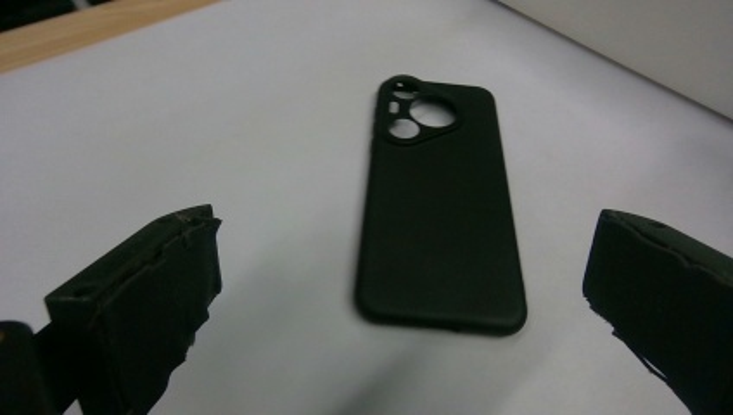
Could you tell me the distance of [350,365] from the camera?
0.16 m

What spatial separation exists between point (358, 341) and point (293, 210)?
0.08 meters

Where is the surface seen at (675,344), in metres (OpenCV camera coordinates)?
(0.056, 0.025, 0.067)

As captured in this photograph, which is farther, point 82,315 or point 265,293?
point 265,293

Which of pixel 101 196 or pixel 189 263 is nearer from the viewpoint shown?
pixel 189 263

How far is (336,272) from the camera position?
18.1cm

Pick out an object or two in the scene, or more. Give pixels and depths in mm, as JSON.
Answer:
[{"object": "case", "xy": [441, 203], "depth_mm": 194}]

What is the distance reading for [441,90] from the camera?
24.5 centimetres

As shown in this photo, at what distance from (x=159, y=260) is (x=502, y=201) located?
0.17 meters

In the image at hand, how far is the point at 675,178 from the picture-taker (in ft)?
0.73

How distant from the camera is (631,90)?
26.9cm

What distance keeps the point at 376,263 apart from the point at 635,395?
121 mm

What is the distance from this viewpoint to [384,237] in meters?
0.18

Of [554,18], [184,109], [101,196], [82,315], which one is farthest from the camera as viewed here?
[554,18]

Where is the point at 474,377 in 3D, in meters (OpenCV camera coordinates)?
(0.045, 0.071, 0.156)

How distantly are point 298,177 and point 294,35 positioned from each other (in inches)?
5.60

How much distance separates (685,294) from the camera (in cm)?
6.5

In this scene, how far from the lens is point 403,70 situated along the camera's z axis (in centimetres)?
27.2
